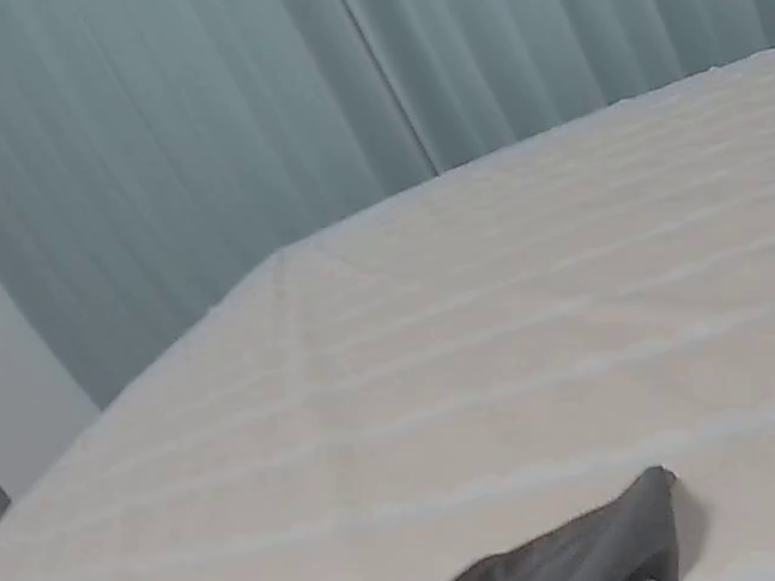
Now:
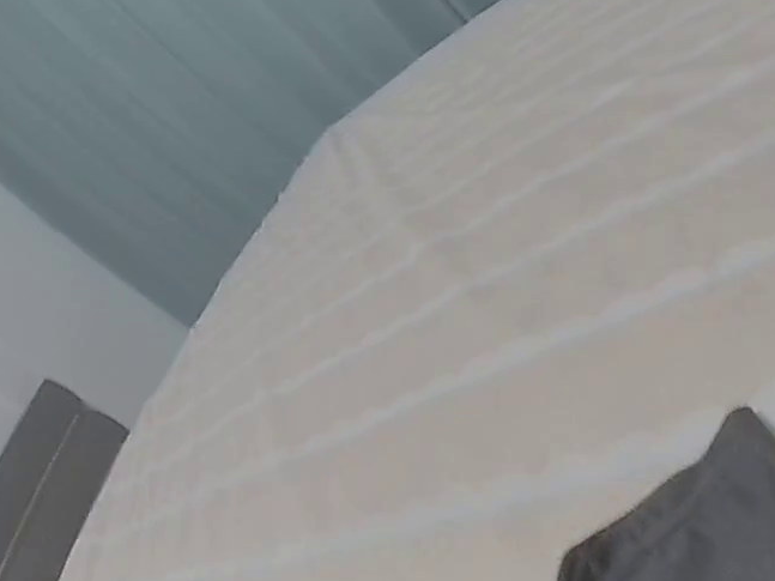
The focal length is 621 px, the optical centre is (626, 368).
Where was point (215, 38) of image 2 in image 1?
[191, 129]
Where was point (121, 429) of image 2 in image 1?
[4, 496]
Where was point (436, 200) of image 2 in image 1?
[347, 385]
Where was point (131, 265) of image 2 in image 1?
[57, 331]
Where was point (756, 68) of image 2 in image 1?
[723, 321]
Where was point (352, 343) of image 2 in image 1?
[217, 540]
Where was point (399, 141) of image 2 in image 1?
[334, 294]
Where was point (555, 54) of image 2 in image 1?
[510, 241]
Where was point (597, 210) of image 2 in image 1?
[511, 467]
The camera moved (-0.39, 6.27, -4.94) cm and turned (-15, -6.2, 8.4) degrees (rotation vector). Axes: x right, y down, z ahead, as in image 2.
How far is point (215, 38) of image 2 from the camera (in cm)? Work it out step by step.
Match in image 1: (191, 129)
Lens distortion: too large to triangulate
Depth by eye ≈ 126.6 cm
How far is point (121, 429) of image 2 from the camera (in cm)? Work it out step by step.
Match in image 1: (4, 496)
Lens distortion: too large to triangulate
Depth by eye ≈ 181.0 cm
